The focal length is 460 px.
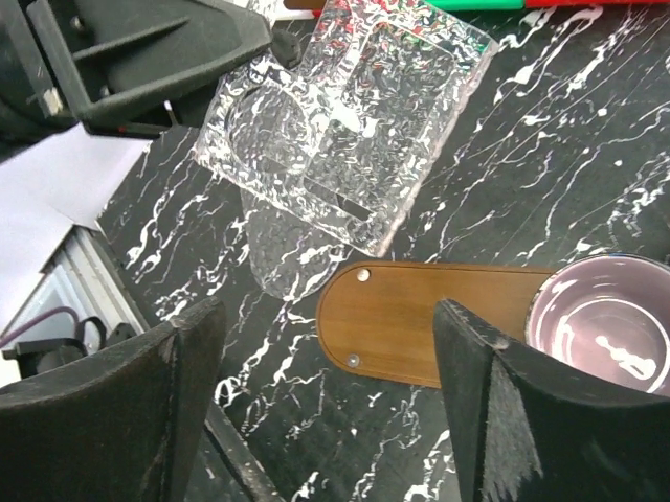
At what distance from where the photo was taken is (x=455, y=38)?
175 millimetres

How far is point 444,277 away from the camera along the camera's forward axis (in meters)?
0.373

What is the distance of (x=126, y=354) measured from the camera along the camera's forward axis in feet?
0.312

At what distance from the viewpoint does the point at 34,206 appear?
25.29 inches

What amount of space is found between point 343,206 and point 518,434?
5.35 inches

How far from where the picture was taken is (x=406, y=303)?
38.3cm

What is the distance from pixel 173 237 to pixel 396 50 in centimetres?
47.7

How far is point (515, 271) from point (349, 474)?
22.6 cm

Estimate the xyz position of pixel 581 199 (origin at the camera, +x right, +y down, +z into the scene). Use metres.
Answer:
(0.200, -0.042, 0.361)

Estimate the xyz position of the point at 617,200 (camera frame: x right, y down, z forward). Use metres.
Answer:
(0.222, -0.040, 0.347)

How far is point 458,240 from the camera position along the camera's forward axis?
403mm

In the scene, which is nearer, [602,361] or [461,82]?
[461,82]

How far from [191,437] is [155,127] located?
0.170 meters

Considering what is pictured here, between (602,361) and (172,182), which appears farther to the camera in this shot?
(172,182)

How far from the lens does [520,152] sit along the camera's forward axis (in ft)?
1.298

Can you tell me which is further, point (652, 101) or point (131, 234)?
point (131, 234)

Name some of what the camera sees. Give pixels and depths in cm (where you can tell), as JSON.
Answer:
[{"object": "tray", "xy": [429, 318]}, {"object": "purple mug", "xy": [629, 327], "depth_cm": 29.3}, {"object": "clear textured plastic bag", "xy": [344, 126]}]

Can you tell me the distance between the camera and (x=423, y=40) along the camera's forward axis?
0.583 ft
